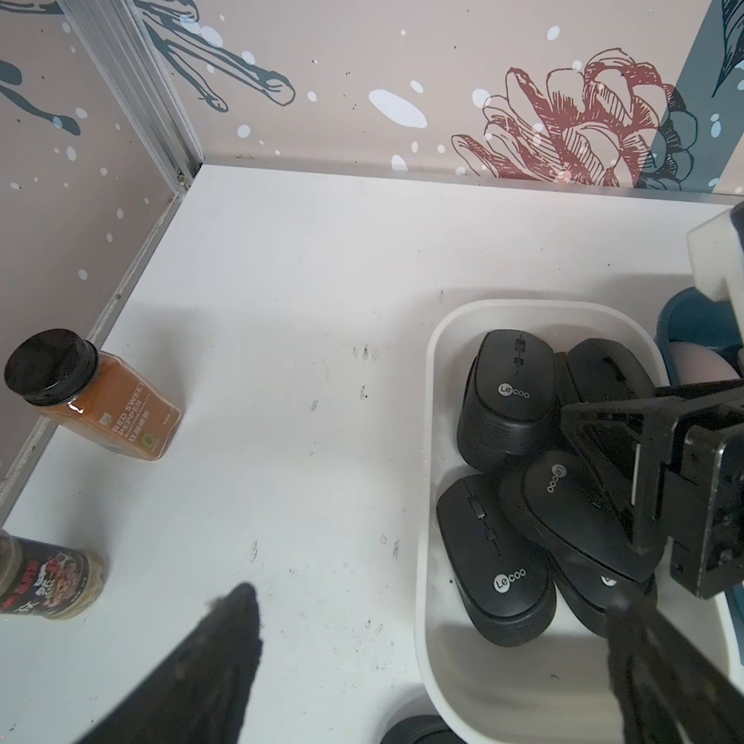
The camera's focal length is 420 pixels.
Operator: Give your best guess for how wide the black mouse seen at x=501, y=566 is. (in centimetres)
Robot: 5.4
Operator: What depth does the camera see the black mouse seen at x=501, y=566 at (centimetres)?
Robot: 25.6
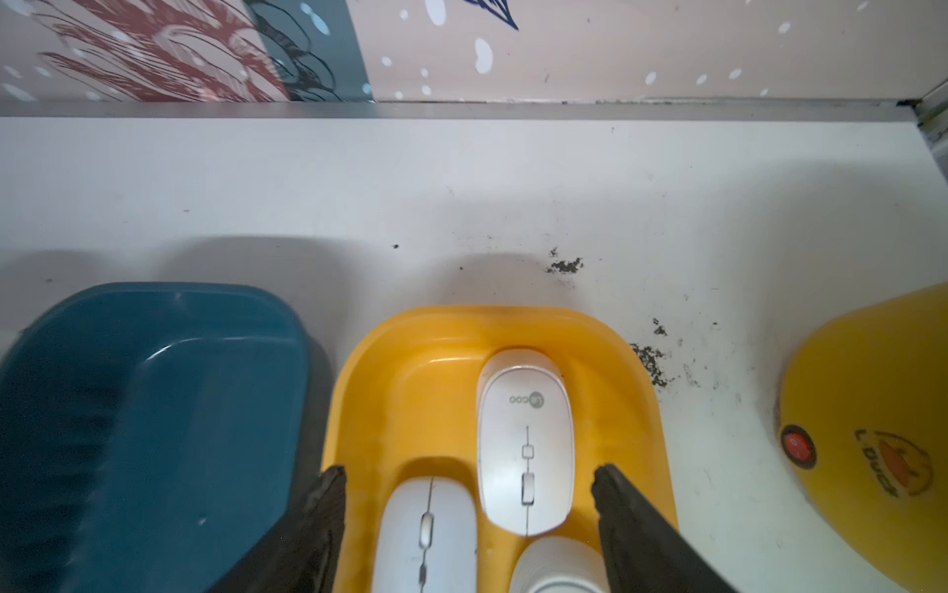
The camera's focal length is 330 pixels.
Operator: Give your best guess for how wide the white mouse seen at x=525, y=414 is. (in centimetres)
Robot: 5.7
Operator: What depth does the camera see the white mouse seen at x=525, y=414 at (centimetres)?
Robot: 19.6
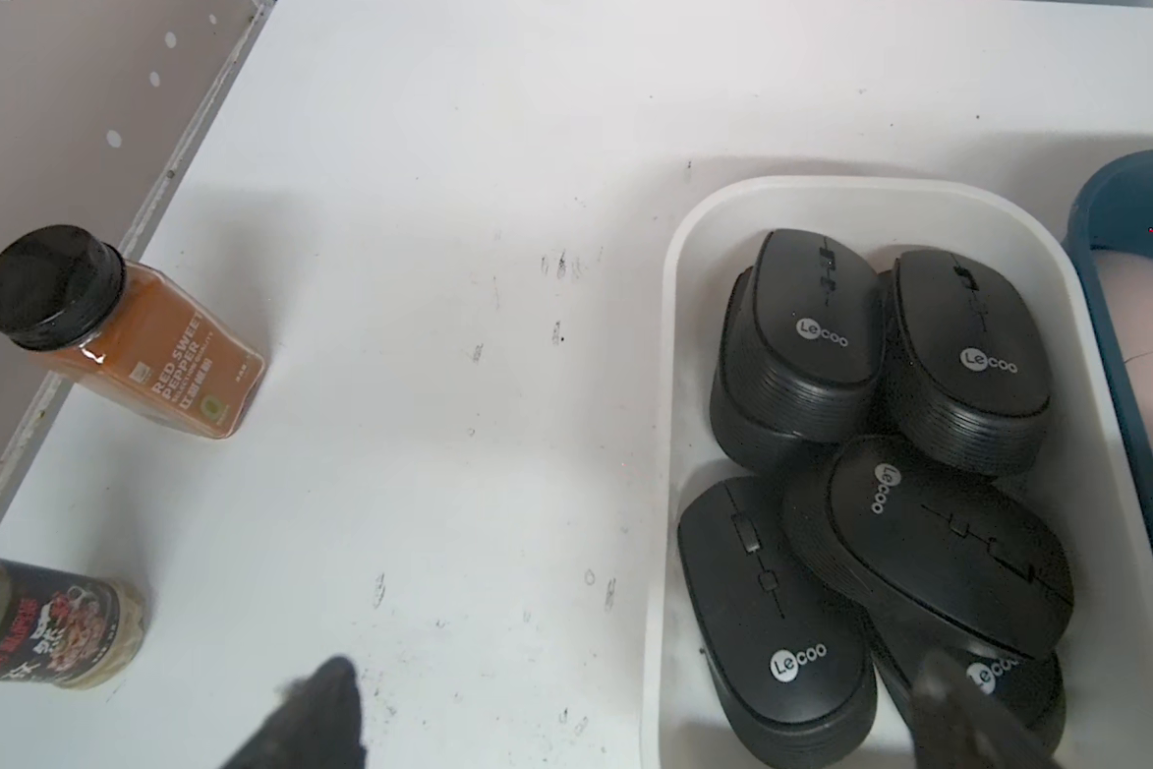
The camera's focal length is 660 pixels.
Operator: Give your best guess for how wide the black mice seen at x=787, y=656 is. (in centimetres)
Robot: 5.1
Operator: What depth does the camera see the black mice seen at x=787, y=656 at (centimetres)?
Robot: 23.4
